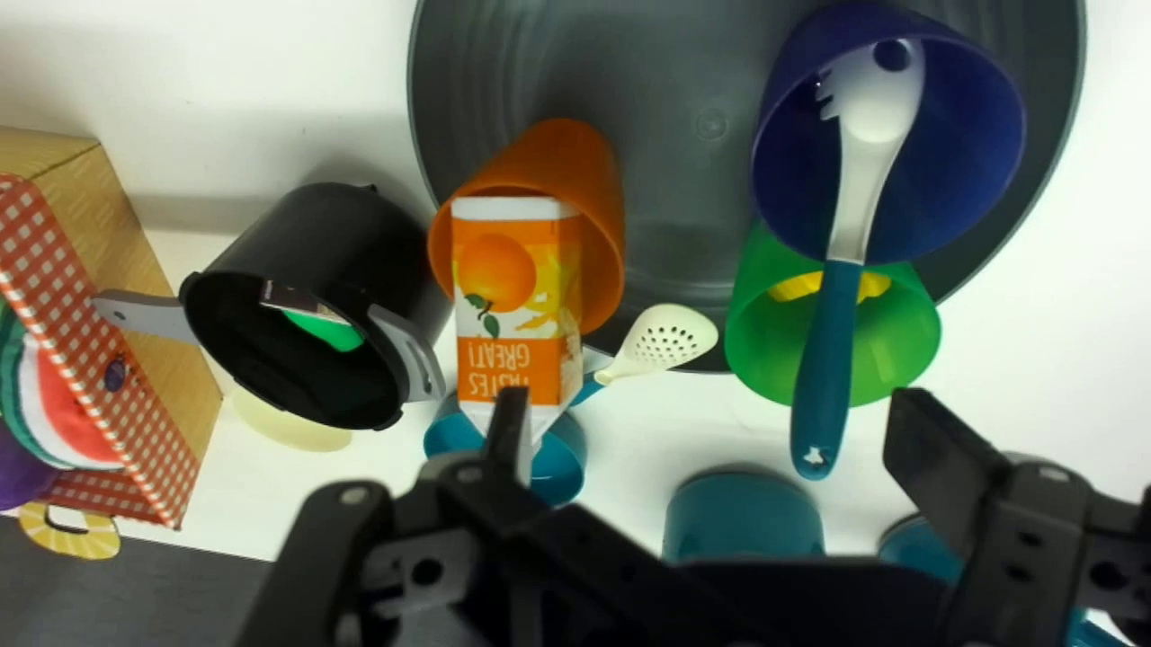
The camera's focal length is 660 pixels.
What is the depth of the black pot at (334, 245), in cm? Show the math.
Real size ≈ 11.0 cm
Edge pixels: (257, 222), (408, 401)
Size in the image = √((408 − 257)² + (401 − 222)²) = 234 px
Depth = focal length × real size ÷ size in the image = 660 × 11.0 ÷ 234 = 31.0 cm
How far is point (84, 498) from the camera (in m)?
0.47
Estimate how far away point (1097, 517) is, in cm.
11.0
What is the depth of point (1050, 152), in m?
0.24
